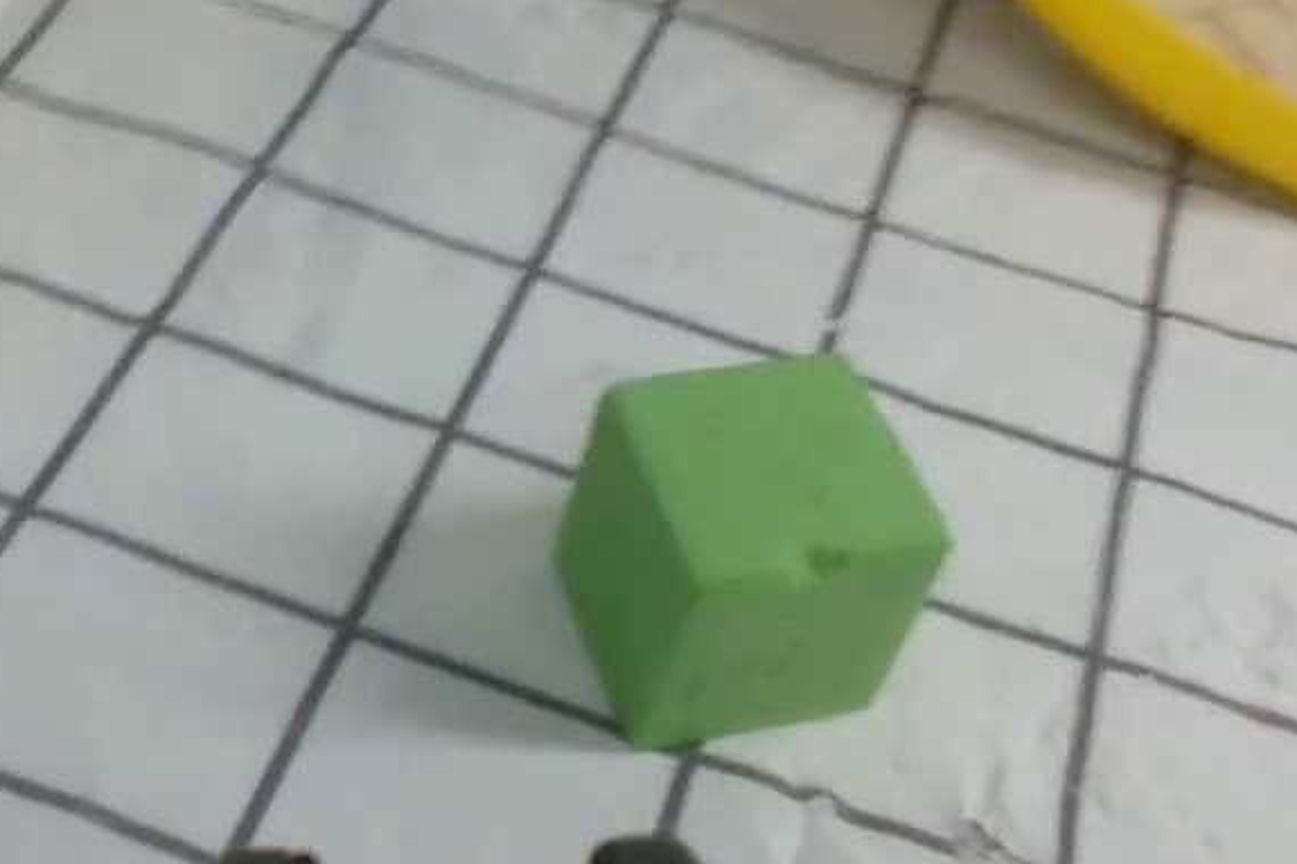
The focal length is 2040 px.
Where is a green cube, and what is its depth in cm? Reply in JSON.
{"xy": [752, 540], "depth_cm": 24.4}
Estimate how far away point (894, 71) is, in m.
0.373
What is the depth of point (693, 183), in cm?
34.4
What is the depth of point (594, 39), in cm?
36.7
